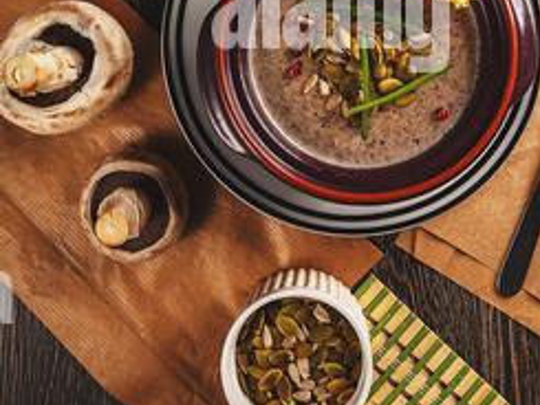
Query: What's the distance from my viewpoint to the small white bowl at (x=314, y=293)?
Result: 68.7 centimetres, roughly.
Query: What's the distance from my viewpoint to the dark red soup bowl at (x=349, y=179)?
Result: 68.6 centimetres, roughly.
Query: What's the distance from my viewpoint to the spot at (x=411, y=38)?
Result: 69.5 centimetres, roughly.
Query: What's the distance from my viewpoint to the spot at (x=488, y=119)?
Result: 68.0 centimetres, roughly.
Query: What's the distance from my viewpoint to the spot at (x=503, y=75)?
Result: 68.2 centimetres, roughly.
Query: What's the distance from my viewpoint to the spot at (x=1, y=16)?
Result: 73.8 centimetres, roughly.
